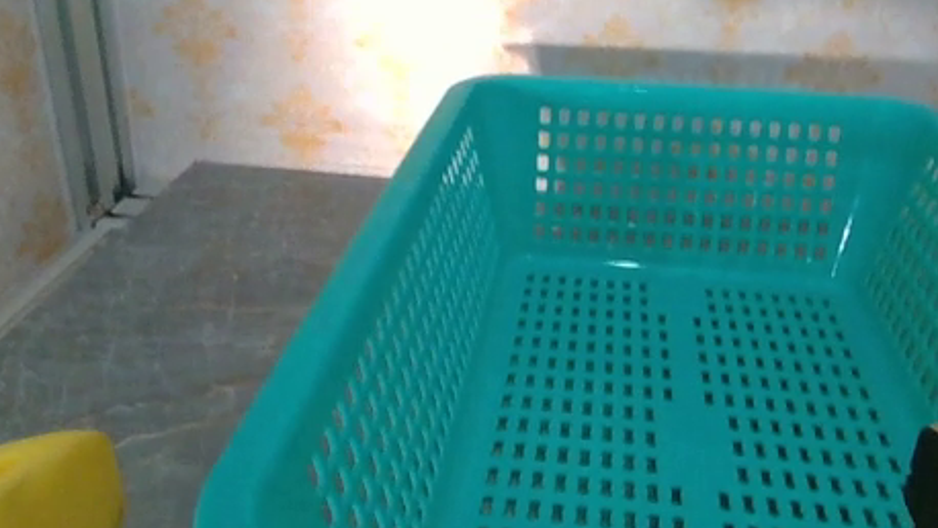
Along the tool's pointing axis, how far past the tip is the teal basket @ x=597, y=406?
Looks like 206 mm.
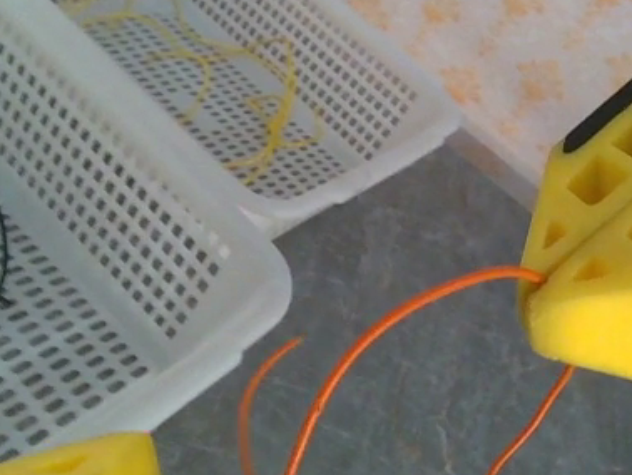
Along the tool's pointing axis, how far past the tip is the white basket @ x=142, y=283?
Looks like 263 mm.
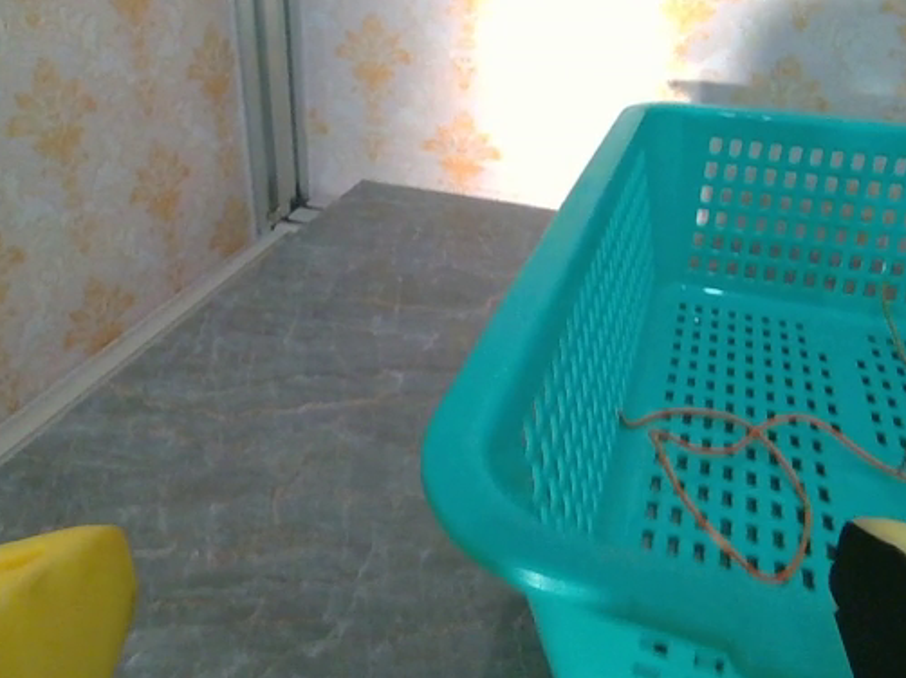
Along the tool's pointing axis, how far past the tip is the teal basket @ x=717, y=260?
Looks like 312 mm.
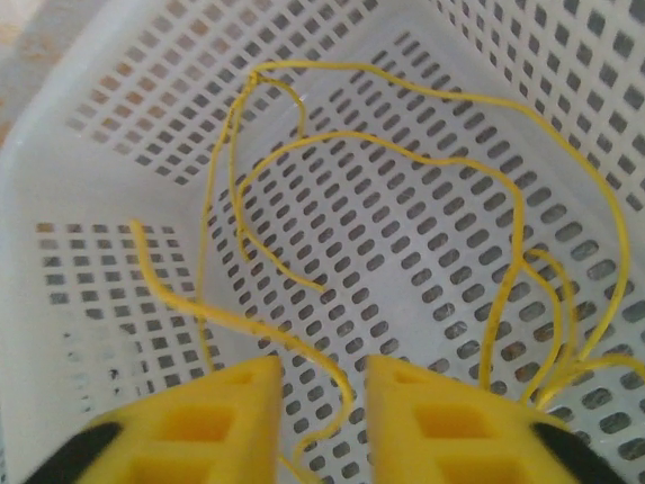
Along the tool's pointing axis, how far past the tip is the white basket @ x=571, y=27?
Looks like 81 mm.
